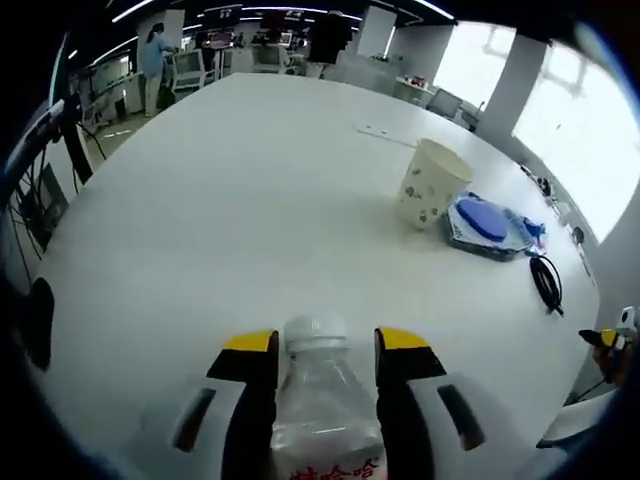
Operator: Distance of the spot at pixel (370, 295) from the lens? Report lengths in meters. Number only.
Robot: 0.154
Operator: Along the viewing direction, how far away is the spot at pixel (375, 207)? Report lengths in meters. Number only.
Robot: 0.220
Operator: Need depth of the spot at pixel (460, 111) from the camera. Report lengths in meters. Number only.
Robot: 2.164
Operator: Please estimate how far the spot at pixel (450, 333) lies from the spot at pixel (460, 111). Report lengths in meters. Number only.
Robot: 3.301
